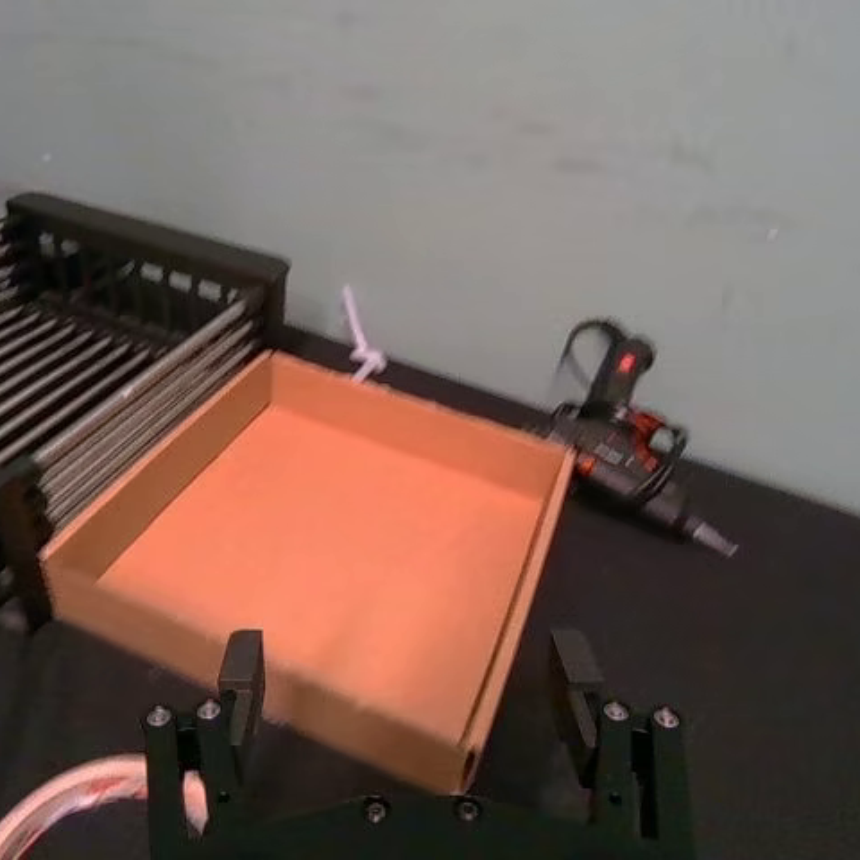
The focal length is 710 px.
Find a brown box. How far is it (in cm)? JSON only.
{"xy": [368, 524], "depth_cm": 39.2}
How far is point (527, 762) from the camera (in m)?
0.291
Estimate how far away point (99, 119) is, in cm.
55.7
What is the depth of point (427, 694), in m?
0.311
